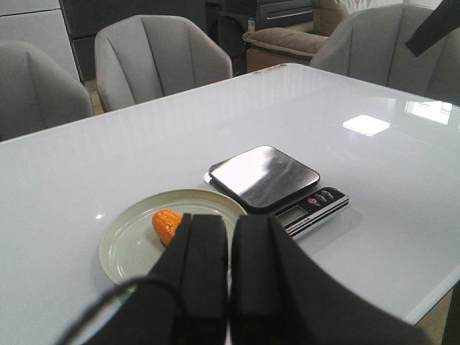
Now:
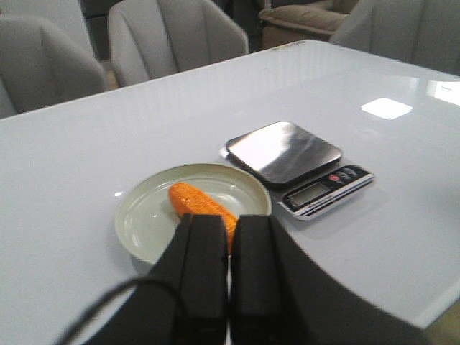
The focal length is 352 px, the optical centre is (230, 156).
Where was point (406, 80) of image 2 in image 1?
[384, 100]
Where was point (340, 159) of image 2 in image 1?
[318, 182]
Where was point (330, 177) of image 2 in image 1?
[309, 200]
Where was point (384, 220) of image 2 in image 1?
[361, 241]
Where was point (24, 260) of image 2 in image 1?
[7, 291]
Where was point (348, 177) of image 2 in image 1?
[326, 199]
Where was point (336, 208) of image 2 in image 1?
[315, 231]
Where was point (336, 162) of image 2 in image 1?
[314, 185]
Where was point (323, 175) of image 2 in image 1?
[302, 198]
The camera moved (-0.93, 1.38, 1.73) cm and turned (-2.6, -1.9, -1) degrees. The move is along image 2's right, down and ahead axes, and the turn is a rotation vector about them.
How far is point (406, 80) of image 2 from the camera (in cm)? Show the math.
Match in image 1: (384, 100)
Lens distortion: small
Without the rotation = (384, 100) rotated by (2.6, 1.9, 1) degrees = (401, 85)
Shift in x = 401 - 406 = -5 px, too small to triangulate
Depth by eye ≈ 82.7 cm
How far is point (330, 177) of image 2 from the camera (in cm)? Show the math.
Match in image 1: (309, 200)
Lens distortion: small
Without the rotation = (309, 200) rotated by (2.6, 1.9, 1) degrees = (320, 186)
Shift in x = 320 - 330 = -10 px
Pixels from centre = 320 - 230 = 90 px
Depth = (focal length × move right - pixels from centre × move ahead) / shift = (352 × (-0.93) - 90 × 1.73) / (-10) = (-327.36 - 155.7) / (-10) = -483.06 / (-10) = 48.3 cm
